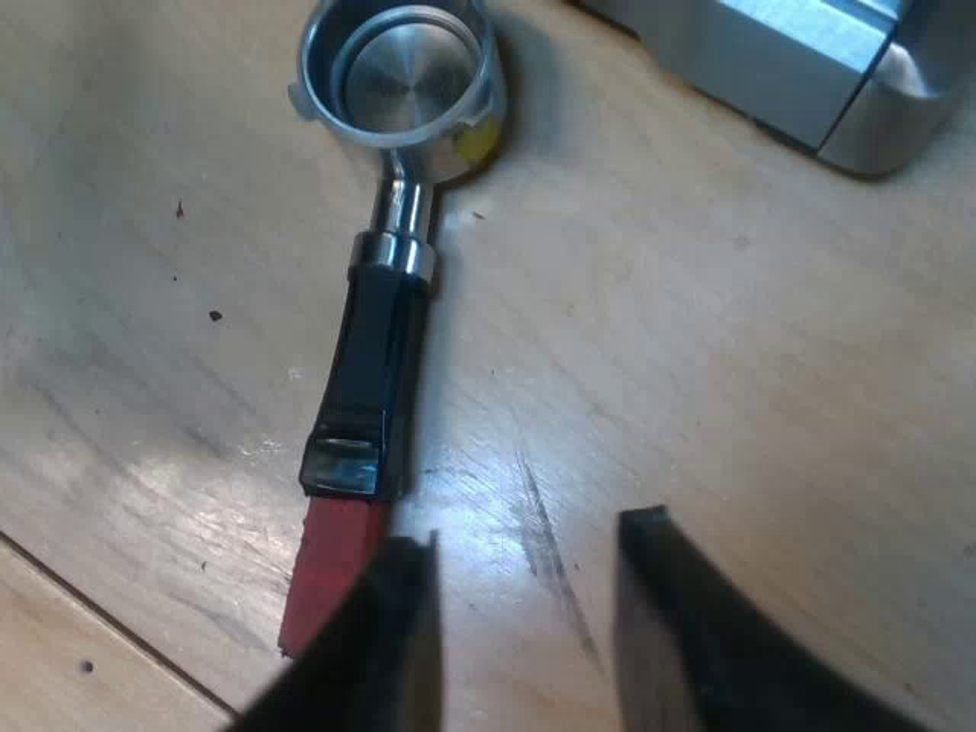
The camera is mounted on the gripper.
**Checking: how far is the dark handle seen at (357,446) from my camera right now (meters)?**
0.277

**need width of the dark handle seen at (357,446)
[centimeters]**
2.7

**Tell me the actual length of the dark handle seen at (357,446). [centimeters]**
6.9

